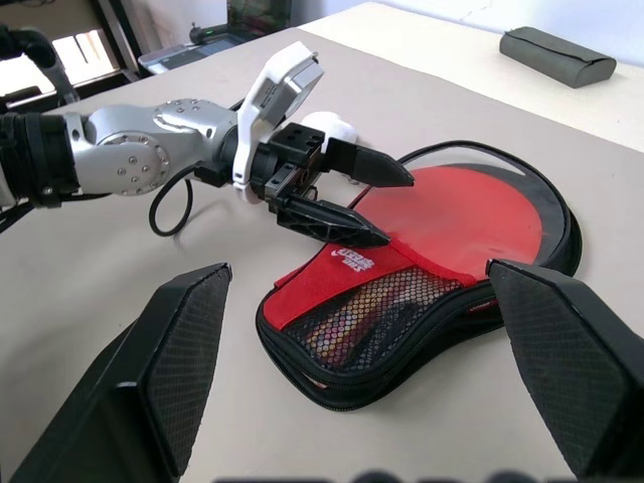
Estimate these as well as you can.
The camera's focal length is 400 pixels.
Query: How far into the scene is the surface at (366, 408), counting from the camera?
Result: 244 millimeters
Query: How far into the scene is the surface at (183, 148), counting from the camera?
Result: 294 millimeters
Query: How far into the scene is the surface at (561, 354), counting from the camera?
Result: 73 millimeters
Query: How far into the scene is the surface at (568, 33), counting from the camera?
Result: 585 millimeters
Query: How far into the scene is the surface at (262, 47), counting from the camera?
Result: 731 millimeters
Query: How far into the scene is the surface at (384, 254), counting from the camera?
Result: 294 millimeters
